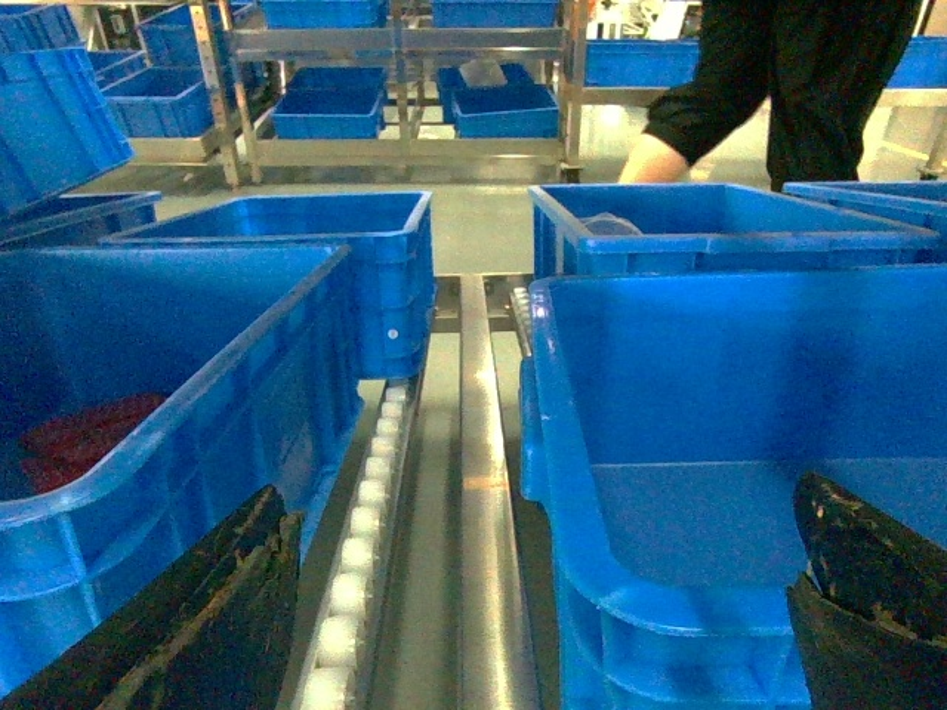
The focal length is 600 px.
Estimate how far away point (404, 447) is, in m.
0.545
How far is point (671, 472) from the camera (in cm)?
47.5
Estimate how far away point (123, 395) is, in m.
0.600
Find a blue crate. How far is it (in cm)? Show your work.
Position in the image: (61, 136)
Opposite edges: (66, 49), (66, 190)
Span in the image = 190 - 49 = 141 px
True span ≈ 19.4 cm
Depth = focal length · true span / span in the image = 600 · 19.4 / 141 = 82.6 cm
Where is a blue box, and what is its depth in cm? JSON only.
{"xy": [696, 391], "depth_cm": 46.0}
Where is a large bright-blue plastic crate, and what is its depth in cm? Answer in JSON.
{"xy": [400, 269], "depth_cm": 61.5}
